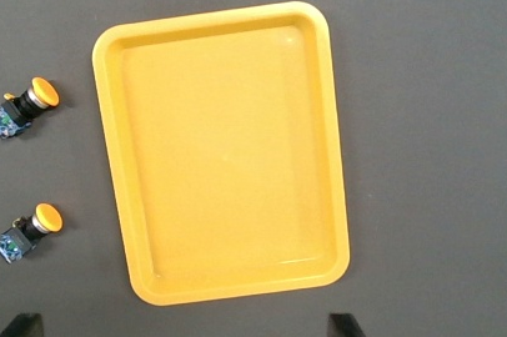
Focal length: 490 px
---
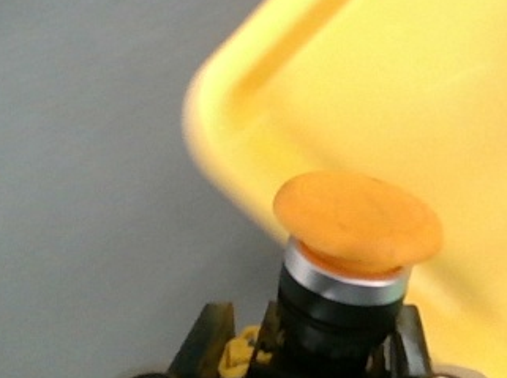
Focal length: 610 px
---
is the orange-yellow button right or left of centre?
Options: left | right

right

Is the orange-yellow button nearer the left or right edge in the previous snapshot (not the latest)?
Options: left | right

left

